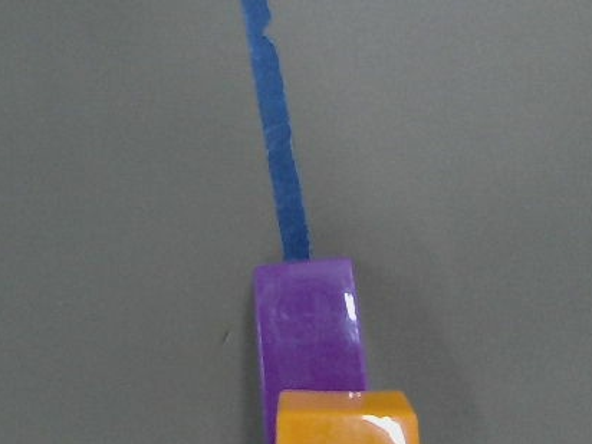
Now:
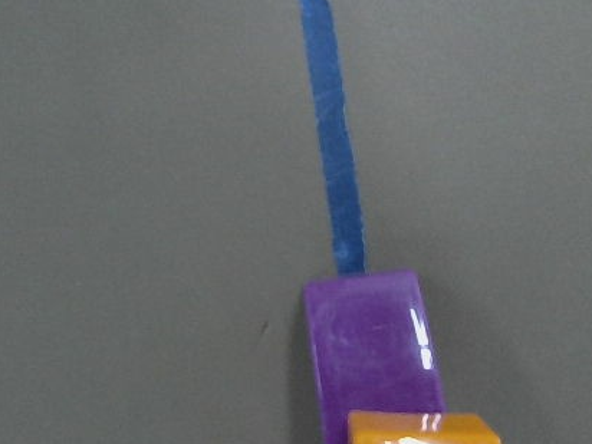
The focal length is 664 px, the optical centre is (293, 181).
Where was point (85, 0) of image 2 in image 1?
[58, 48]
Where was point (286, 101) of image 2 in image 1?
[239, 134]
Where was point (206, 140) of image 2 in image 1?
[169, 170]
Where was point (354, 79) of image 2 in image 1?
[298, 113]
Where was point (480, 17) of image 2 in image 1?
[408, 56]
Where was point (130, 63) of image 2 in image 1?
[99, 104]
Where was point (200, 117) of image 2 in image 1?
[163, 150]
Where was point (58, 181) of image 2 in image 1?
[38, 210]
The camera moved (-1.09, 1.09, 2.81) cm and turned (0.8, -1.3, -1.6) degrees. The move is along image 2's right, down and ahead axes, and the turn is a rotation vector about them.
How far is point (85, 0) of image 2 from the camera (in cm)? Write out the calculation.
Same point in image 1: (58, 48)
Lens distortion: small
Without the rotation = (58, 48) rotated by (-0.8, 1.3, 1.6) degrees = (79, 52)
Parallax in y = 52 − 0 = 52 px
Pixels from centre = 52 − 181 = -129 px
Depth = (focal length × move down − pixels from centre × move ahead) ÷ parallax = (664 × 1.09 − (-129) × 2.81) ÷ 52 = (723.76 − (-362.49)) ÷ 52 = 1086.25 ÷ 52 = 20.9 cm
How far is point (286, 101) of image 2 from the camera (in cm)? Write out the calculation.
Same point in image 1: (239, 134)
Lens distortion: small
Without the rotation = (239, 134) rotated by (-0.8, 1.3, 1.6) degrees = (255, 142)
Parallax in y = 142 − 101 = 41 px
Pixels from centre = 142 − 181 = -39 px
Depth = (focal length × move down − pixels from centre × move ahead) ÷ parallax = (664 × 1.09 − (-39) × 2.81) ÷ 41 = (723.76 − (-109.59)) ÷ 41 = 833.35 ÷ 41 = 20.3 cm
